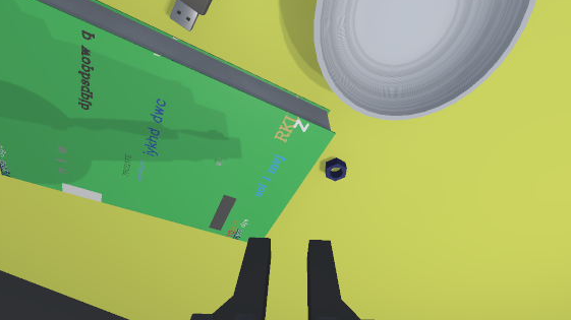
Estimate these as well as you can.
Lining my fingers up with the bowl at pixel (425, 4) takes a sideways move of 73mm to the right.
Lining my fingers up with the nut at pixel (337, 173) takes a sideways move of 36mm to the right.
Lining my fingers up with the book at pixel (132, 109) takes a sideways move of 93mm to the left.
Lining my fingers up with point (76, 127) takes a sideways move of 131mm to the left.
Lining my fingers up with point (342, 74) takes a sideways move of 29mm to the right.
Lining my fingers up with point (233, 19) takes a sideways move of 35mm to the left.
